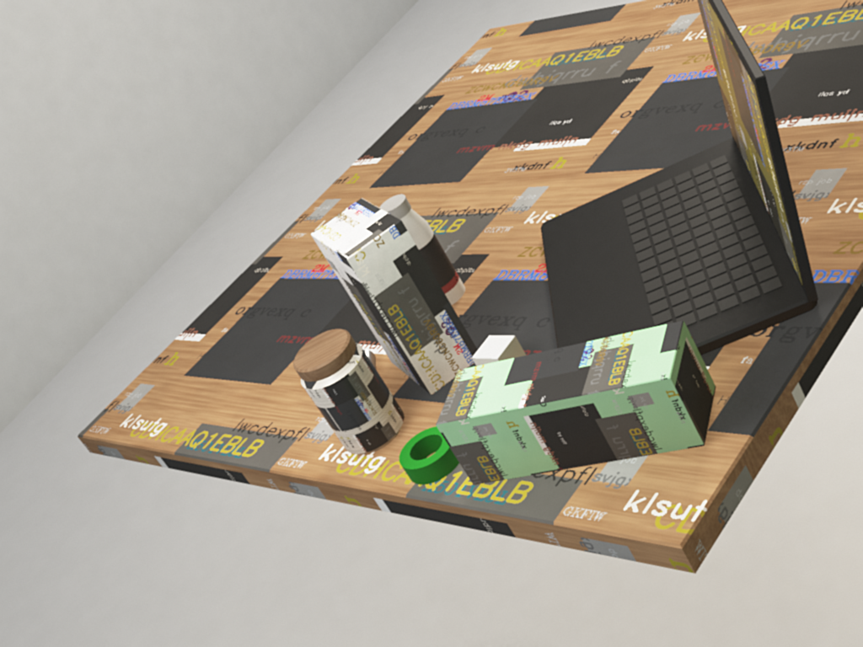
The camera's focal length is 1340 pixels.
Query: Find the distance between pixel <372, 283> and the camera. Tell me briefly.
Result: Maybe 4.0 feet.
Query: From the camera's point of view, which is nearer: pixel <788, 580> or pixel <513, 438>? Tell me briefly.
Result: I'd say pixel <513, 438>.
Query: Estimate depth: the box at <396, 294>. Tell me briefly.
Result: 4.0 feet.
Query: How distant is the laptop at <690, 230> from the box at <396, 294>? Tell me briefly.
Result: Roughly 0.9 feet in a straight line.
Query: Range to the laptop at <690, 230>? Tell me briefly.
Result: 4.1 feet.
Query: In this picture, how far from the camera is pixel <51, 46>? Tell me briefly.
Result: About 12.6 feet from the camera.
